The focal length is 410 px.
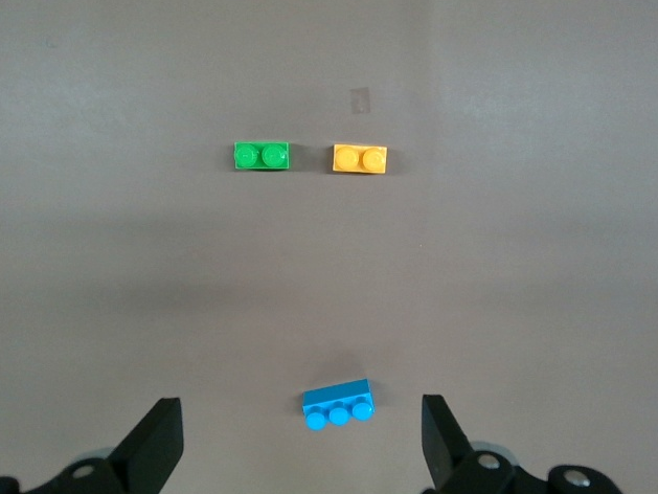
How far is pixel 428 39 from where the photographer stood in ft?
1.596

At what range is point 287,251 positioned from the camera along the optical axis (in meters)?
0.538

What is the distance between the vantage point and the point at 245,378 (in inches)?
22.63

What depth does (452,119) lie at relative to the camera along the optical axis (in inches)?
19.94

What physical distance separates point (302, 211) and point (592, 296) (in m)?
0.417

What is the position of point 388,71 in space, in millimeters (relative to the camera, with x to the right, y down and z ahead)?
(72, -213, 493)

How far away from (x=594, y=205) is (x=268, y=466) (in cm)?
59.2

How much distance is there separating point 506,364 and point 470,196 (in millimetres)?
251

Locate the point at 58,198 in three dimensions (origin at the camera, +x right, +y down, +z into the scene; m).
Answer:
(-0.348, -0.062, 0.517)

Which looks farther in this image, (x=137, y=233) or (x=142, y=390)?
(x=142, y=390)

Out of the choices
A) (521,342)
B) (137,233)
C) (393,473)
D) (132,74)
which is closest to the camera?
(132,74)

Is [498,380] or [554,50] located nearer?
[554,50]

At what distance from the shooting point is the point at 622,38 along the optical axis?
0.489 m

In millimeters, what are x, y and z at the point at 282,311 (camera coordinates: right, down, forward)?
(-63, 88, 555)

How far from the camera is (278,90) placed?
1.627 feet

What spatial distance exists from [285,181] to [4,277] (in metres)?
0.398

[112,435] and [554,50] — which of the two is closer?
[554,50]

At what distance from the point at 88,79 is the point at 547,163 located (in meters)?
0.582

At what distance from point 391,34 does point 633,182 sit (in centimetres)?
36.7

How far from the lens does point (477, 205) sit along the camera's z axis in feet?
1.737

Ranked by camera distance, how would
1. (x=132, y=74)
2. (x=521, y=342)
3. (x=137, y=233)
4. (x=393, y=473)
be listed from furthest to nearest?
(x=393, y=473), (x=521, y=342), (x=137, y=233), (x=132, y=74)

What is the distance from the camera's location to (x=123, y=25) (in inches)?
18.80

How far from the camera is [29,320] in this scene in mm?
550
